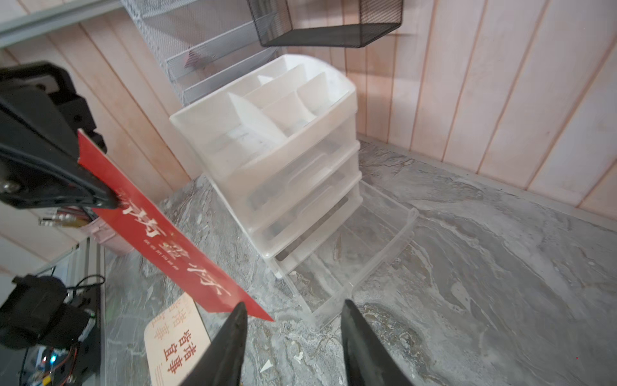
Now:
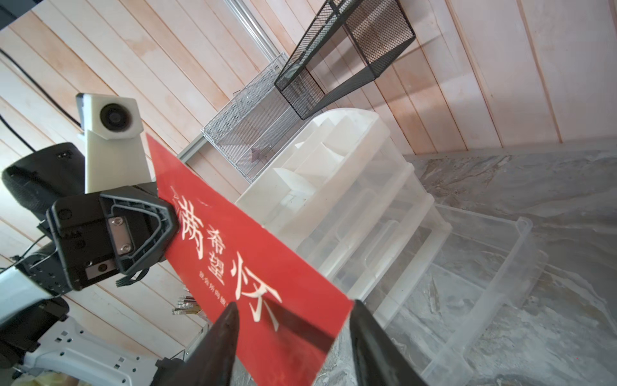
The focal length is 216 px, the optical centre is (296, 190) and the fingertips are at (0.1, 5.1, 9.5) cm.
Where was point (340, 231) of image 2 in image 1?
[290, 183]
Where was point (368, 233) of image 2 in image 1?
[310, 192]
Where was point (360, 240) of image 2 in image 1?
[302, 197]
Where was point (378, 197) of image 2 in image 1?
[326, 162]
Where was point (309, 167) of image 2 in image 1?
[276, 111]
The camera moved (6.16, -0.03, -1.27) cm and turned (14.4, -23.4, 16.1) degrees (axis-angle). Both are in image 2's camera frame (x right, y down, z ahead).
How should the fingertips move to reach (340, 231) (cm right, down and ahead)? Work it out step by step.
Match in image 1: (290, 183)
Lens distortion: small
Without the rotation = (290, 183) rotated by (-14.4, 23.4, -16.1) degrees = (389, 228)
Shift in x = 389 - 340 = 49 px
Pixels from centre = 389 - 296 = 93 px
Depth = (focal length · move right - pixels from centre · move ahead) / shift = (216 · 6.16 - 93 · (-1.27)) / 49 = (1330.56 - (-118.11)) / 49 = 1448.67 / 49 = 29.6 cm
Right of the camera ≈ 6.1 cm
Down from the camera ≈ 5.2 cm
From the fingertips = (right, down, depth) - fingertips = (6.1, 5.2, 29.6) - (0.1, 5.1, 9.5) = (6.0, 0.1, 20.1) cm
Would closing now pinch that exact spot? no
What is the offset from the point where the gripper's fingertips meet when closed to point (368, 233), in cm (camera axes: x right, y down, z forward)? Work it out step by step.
Match in image 1: (310, 192)
Lens distortion: small
Without the rotation = (310, 192) rotated by (-14.4, 23.4, -16.1) degrees = (417, 233)
Shift in x = 417 - 368 = 49 px
Pixels from centre = 417 - 296 = 121 px
Depth = (focal length · move right - pixels from centre · move ahead) / shift = (216 · 6.16 - 121 · (-1.27)) / 49 = (1330.56 - (-153.67)) / 49 = 1484.23 / 49 = 30.3 cm
Right of the camera ≈ 10.1 cm
Down from the camera ≈ 5.7 cm
From the fingertips = (right, down, depth) - fingertips = (10.1, 5.7, 30.3) - (0.1, 5.1, 9.5) = (10.0, 0.6, 20.8) cm
Would closing now pinch that exact spot? no
